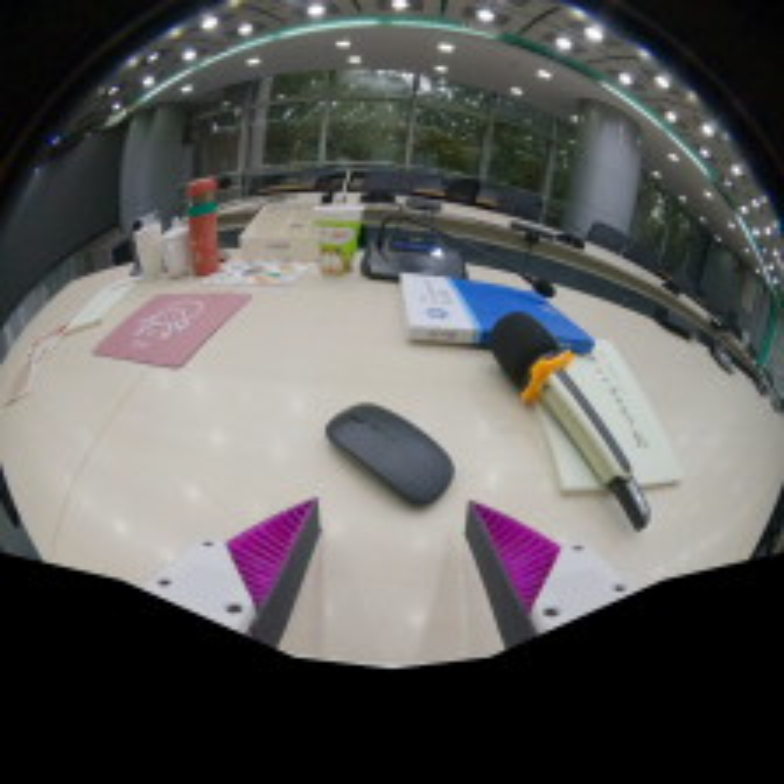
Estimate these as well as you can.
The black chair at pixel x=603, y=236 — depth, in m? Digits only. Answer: 2.458
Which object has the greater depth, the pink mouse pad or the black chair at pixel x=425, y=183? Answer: black chair
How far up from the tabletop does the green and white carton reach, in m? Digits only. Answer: 0.135
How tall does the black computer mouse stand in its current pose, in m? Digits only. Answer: 0.026
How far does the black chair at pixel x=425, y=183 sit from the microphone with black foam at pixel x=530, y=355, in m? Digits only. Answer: 4.705
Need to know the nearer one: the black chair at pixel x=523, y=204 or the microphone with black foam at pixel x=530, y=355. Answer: microphone with black foam
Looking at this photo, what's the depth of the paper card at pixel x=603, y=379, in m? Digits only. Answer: 0.360
